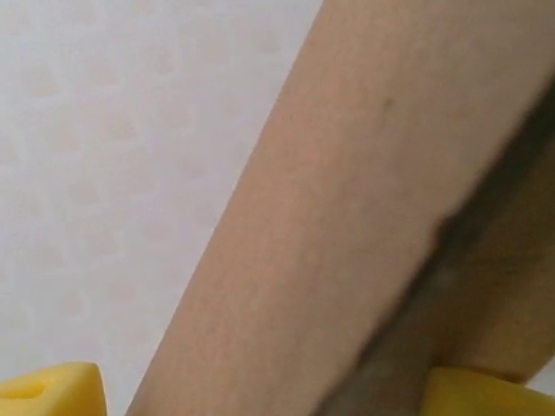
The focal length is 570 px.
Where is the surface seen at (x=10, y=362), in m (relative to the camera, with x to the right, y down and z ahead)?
(-0.235, 0.136, 0.486)

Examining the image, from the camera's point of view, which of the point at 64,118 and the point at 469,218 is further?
the point at 64,118

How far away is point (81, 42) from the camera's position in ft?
1.455

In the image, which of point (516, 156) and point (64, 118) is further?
point (64, 118)

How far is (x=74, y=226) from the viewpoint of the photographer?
47.5 centimetres

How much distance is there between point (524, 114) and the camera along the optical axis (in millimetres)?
69

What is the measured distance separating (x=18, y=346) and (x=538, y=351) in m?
0.485

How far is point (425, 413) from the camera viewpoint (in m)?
0.092

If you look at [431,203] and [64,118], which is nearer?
[431,203]

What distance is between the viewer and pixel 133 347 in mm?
520

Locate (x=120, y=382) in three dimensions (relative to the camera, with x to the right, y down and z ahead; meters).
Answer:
(-0.148, 0.165, 0.524)

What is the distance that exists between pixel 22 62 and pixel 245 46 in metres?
0.182

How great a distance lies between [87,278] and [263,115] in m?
0.212

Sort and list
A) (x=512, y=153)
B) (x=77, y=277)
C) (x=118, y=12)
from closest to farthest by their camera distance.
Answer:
(x=512, y=153) < (x=118, y=12) < (x=77, y=277)

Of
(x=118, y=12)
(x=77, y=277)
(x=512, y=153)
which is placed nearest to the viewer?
(x=512, y=153)

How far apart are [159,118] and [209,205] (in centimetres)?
9.0

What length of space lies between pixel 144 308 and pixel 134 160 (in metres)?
0.138

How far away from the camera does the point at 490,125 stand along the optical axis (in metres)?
0.073

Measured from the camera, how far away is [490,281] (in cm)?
8.3

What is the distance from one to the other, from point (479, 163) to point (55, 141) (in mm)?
436

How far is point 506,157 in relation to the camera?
0.071 metres

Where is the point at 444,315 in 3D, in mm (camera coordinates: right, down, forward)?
(25, 16, 84)

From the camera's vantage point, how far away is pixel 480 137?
0.073 m
